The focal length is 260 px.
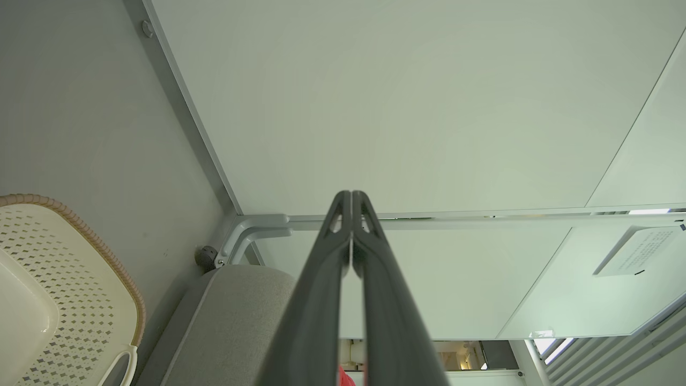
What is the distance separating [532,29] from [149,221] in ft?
2.925

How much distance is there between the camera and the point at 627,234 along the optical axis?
825 millimetres

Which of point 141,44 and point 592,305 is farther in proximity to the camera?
point 592,305

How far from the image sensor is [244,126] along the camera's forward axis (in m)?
0.661

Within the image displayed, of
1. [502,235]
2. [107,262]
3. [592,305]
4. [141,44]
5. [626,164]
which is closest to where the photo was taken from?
[107,262]

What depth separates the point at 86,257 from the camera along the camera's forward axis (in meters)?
0.328

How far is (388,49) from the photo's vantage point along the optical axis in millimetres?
535

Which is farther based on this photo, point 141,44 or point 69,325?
point 141,44

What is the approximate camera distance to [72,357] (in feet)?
1.136

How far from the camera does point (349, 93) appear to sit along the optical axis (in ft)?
1.964

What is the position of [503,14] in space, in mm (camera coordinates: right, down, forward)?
(302, -324, 478)

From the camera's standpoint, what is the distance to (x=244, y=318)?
1.829ft

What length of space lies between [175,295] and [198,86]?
0.514 metres

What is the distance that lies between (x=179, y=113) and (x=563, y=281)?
1.444 meters

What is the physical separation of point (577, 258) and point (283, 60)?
3.820 ft

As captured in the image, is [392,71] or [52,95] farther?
[392,71]

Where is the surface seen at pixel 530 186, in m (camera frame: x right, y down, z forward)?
(0.536, 0.000, 0.741)

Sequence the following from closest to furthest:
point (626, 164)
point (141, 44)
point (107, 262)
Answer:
point (107, 262) < point (141, 44) < point (626, 164)

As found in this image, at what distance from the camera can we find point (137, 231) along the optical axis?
54.6 centimetres

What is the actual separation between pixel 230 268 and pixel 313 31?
58.8cm

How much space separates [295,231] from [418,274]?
504 mm

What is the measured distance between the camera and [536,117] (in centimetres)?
60.5

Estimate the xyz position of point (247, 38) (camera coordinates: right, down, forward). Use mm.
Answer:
(-195, -304, 531)
